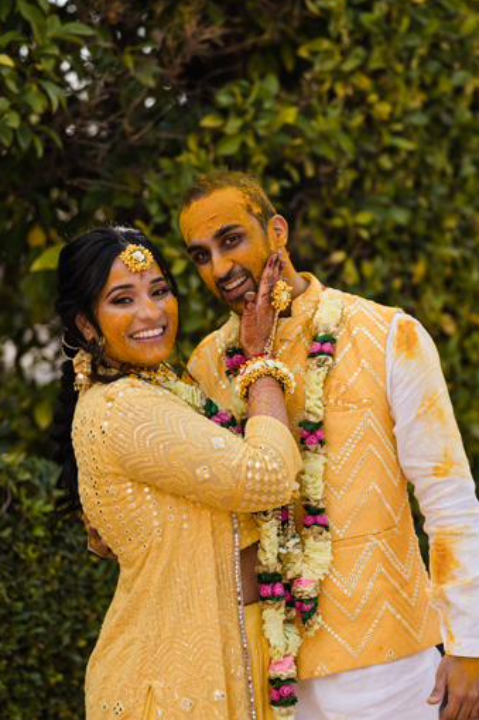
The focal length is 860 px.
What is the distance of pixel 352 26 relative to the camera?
13.2 feet

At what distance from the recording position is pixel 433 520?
2197 millimetres

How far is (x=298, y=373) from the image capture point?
238 centimetres

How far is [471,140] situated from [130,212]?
2061 millimetres

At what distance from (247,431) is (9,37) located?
5.94 ft

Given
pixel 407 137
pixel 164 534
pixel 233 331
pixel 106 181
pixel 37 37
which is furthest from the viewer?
pixel 407 137

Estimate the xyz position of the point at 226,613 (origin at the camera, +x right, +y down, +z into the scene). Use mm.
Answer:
(-32, 641, 2178)

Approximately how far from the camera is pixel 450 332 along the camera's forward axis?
4.68 m

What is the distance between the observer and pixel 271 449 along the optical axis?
205cm

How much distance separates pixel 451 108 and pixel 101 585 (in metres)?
3.07

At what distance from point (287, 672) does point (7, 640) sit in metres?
1.35

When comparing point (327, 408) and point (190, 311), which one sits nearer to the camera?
point (327, 408)

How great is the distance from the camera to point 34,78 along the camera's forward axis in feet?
10.3

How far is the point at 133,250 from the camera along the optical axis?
2224mm

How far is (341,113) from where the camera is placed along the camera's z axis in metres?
4.13

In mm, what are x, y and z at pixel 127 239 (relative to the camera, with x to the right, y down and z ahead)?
(-297, -322, 2278)

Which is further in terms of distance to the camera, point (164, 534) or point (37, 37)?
point (37, 37)

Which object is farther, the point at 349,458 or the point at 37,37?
the point at 37,37

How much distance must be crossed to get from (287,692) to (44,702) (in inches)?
58.0

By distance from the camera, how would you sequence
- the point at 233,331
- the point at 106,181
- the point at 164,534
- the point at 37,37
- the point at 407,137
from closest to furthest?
1. the point at 164,534
2. the point at 233,331
3. the point at 37,37
4. the point at 106,181
5. the point at 407,137

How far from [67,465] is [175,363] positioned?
491mm

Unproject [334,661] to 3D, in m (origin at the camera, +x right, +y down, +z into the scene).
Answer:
(0.24, 0.77, 2.20)

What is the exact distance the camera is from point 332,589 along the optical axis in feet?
7.38
